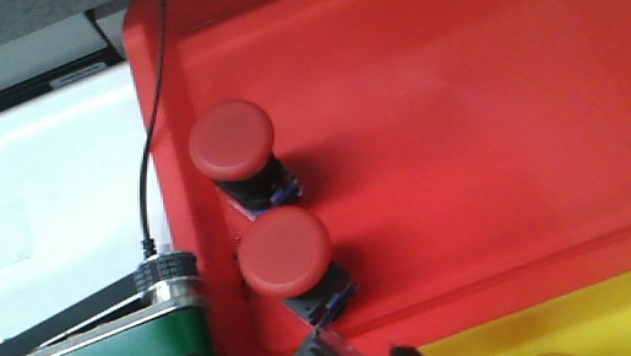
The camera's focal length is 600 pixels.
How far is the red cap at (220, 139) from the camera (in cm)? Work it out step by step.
Actual size ≈ 3.7 cm
Edges: (190, 139), (272, 139)
Apparent size = 272 - 190 = 82 px
Distance from the camera = focal length · actual size / apparent size = 600 · 3.7 / 82 = 27.1 cm
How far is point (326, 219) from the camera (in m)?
0.316
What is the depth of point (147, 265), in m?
0.257
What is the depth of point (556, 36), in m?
0.329
